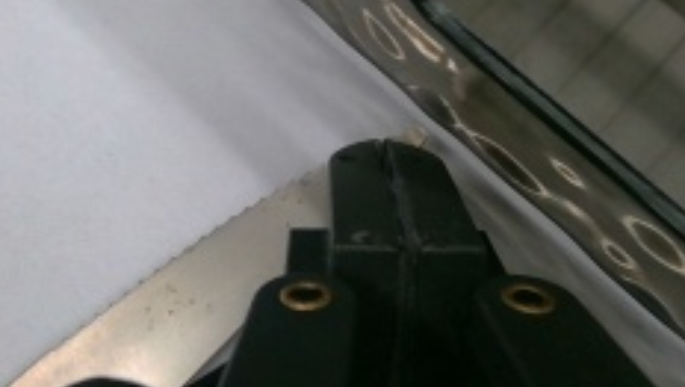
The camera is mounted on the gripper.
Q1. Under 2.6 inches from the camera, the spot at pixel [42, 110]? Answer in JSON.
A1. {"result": false}

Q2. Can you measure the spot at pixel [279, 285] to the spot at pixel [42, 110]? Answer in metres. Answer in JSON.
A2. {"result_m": 0.071}

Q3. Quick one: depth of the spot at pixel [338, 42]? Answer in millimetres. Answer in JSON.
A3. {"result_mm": 121}

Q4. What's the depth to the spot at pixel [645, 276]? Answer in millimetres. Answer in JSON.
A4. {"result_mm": 99}

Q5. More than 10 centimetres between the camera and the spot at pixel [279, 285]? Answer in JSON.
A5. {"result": false}

